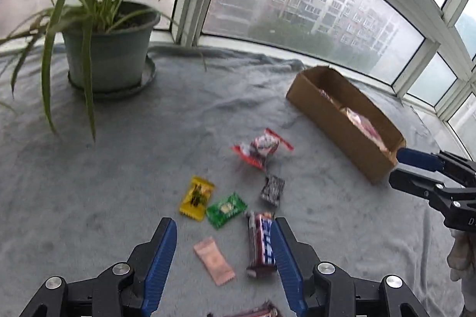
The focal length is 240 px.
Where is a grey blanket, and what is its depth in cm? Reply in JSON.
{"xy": [35, 183], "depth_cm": 20.7}
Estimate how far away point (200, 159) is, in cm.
29.8
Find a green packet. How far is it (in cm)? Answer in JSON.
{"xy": [226, 209], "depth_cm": 26.0}
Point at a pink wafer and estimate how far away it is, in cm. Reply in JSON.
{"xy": [215, 261], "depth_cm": 22.2}
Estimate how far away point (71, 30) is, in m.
0.212
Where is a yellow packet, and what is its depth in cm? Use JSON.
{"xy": [196, 198], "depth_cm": 25.5}
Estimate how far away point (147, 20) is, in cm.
28.6
